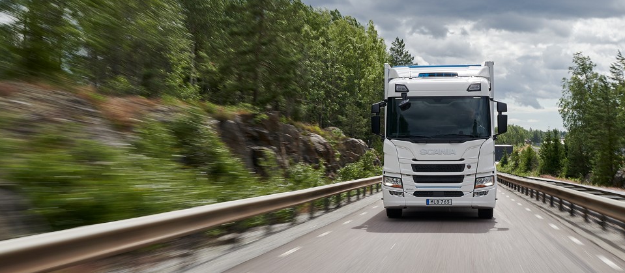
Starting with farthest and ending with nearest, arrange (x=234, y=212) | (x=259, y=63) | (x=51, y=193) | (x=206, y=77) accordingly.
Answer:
(x=206, y=77)
(x=259, y=63)
(x=234, y=212)
(x=51, y=193)

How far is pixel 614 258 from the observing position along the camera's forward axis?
7.92 metres

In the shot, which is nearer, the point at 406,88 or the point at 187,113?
the point at 406,88

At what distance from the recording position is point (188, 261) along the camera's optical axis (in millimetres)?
7433

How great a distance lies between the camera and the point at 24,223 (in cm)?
648

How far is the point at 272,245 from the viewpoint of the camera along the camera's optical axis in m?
8.91

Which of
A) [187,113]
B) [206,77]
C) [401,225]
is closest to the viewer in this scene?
[401,225]

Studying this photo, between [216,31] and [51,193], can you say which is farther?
[216,31]

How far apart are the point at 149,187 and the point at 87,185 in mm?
1343

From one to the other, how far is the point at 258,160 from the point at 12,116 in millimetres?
15220

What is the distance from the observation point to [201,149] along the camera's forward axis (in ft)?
48.7

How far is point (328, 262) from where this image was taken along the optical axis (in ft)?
24.5

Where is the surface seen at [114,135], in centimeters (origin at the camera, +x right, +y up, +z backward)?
(-417, 1, -1172)

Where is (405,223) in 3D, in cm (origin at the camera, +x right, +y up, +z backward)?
(204, -192, -1252)

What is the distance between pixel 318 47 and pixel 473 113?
4529 centimetres

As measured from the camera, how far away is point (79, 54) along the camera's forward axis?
1606cm

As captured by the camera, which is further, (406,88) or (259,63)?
(259,63)

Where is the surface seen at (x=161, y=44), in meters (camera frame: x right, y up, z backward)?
(-5.38, 3.27, -19.82)

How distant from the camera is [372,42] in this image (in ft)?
243

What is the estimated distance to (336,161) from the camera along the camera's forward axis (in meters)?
41.0

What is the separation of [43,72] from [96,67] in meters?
4.45

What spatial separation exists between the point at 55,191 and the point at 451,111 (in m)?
8.84

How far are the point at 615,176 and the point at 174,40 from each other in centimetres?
4135
